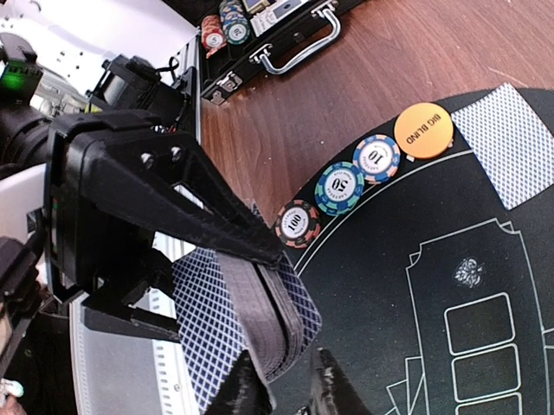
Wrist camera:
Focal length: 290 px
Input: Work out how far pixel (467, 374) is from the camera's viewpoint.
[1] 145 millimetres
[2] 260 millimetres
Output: [1] 145 millimetres
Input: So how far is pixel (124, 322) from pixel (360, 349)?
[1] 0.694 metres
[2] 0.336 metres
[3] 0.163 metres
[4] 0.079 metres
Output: [3] 0.163 metres
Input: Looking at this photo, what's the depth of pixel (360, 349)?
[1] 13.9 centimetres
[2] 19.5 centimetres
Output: [2] 19.5 centimetres
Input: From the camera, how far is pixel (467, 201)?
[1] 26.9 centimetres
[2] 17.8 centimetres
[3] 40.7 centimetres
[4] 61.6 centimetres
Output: [2] 17.8 centimetres
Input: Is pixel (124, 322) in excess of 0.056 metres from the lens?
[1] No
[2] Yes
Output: [2] Yes
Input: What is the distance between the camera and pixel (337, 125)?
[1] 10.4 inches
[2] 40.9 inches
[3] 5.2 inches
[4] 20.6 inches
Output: [1] 10.4 inches
